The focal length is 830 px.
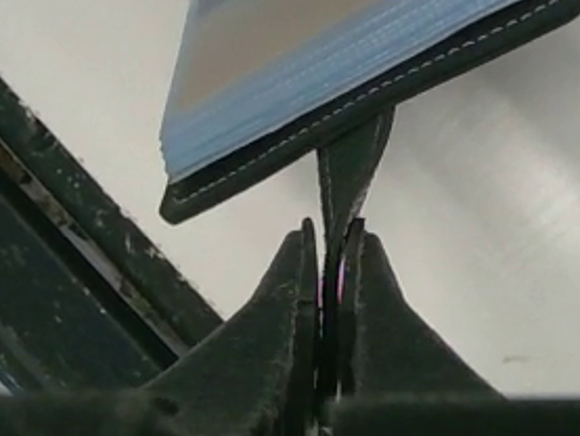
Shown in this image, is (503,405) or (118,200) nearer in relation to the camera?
(503,405)

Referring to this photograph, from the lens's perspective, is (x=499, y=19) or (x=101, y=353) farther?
(x=101, y=353)

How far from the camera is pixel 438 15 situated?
0.149 meters

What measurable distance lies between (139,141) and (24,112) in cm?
4.8

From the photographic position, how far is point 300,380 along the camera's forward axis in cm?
8.6

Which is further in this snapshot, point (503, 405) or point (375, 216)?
point (375, 216)

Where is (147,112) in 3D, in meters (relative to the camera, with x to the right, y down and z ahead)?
(-0.044, -0.033, 0.258)

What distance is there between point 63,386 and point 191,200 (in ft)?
0.550

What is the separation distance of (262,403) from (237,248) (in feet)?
0.606

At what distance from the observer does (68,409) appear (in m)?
0.036

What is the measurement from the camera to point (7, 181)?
11.77 inches

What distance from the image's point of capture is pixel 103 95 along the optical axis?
26.2cm

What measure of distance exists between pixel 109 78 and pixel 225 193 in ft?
0.339

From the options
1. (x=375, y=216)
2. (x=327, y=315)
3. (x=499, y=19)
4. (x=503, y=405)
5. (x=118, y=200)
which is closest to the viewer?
(x=503, y=405)

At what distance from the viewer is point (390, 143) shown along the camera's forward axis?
22.6 centimetres

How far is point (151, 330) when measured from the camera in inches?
11.59

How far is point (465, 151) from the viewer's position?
21.8cm

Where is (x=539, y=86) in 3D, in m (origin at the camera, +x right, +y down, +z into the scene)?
(0.064, -0.033, 0.203)

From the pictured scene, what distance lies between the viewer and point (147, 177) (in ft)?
0.872

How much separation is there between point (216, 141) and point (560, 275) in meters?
0.105

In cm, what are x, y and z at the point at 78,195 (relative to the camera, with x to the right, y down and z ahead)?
(-7.1, -0.8, 28.9)

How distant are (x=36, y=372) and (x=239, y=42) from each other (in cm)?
18.6

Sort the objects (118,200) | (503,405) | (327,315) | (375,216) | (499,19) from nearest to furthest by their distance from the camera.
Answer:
1. (503,405)
2. (327,315)
3. (499,19)
4. (375,216)
5. (118,200)
